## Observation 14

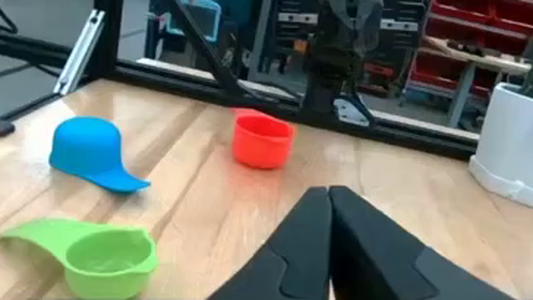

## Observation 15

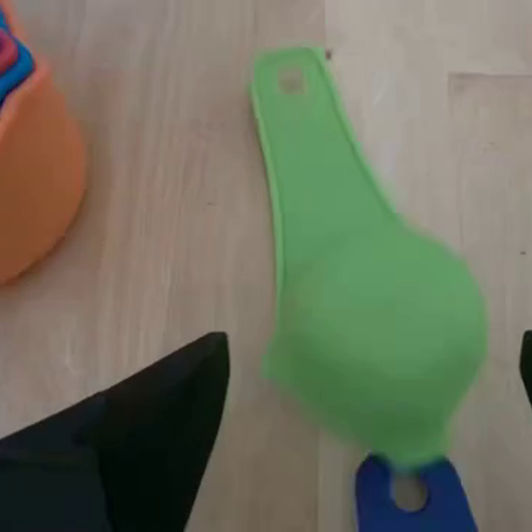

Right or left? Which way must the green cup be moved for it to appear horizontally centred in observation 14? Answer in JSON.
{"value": "right"}
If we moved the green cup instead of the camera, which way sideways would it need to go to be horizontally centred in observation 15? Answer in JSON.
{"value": "left"}
